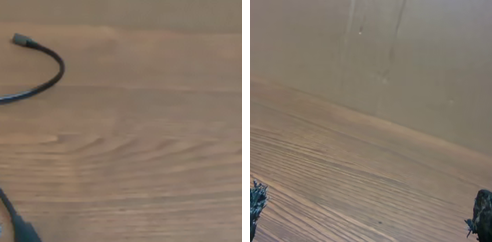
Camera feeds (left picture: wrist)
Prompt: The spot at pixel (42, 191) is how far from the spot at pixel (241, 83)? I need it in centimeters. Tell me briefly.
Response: It's about 25 centimeters.

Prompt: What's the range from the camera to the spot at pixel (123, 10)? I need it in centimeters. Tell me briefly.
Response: Estimated at 61 centimeters.

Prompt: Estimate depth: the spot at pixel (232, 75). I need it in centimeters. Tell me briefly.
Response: About 50 centimeters from the camera.

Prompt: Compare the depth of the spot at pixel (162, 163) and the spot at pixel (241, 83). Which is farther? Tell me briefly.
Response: The spot at pixel (241, 83) is further.

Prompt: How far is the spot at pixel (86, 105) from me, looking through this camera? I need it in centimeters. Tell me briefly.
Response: Maybe 45 centimeters.

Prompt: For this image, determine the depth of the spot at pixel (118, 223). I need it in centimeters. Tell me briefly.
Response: Roughly 33 centimeters from the viewpoint.

